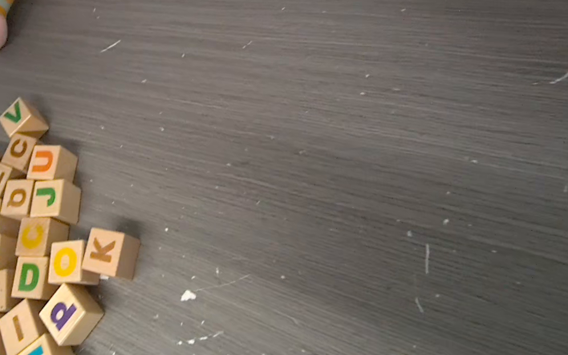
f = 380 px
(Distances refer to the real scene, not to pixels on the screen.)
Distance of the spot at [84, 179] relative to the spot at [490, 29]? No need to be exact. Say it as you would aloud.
Thirteen inches
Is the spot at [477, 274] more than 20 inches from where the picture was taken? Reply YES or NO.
NO
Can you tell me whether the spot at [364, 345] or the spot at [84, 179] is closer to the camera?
The spot at [364, 345]
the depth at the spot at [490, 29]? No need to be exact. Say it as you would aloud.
Twelve inches
